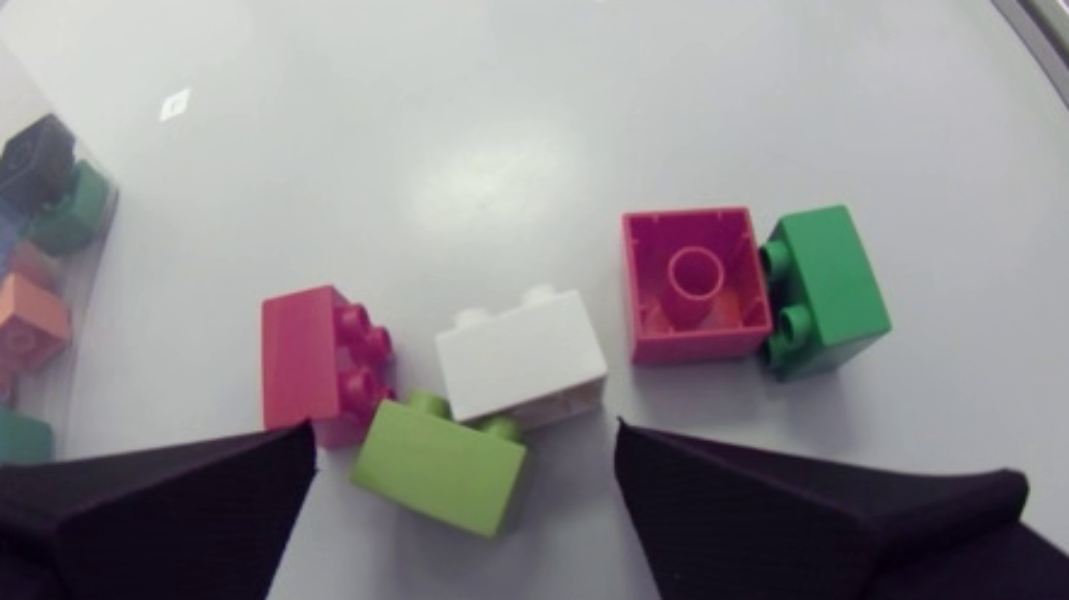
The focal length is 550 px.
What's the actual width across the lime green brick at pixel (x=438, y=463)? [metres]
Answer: 0.020
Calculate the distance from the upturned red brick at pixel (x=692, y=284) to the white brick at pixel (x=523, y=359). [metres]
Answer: 0.049
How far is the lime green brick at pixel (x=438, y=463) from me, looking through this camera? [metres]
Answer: 0.103
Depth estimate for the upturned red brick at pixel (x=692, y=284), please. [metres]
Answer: 0.124
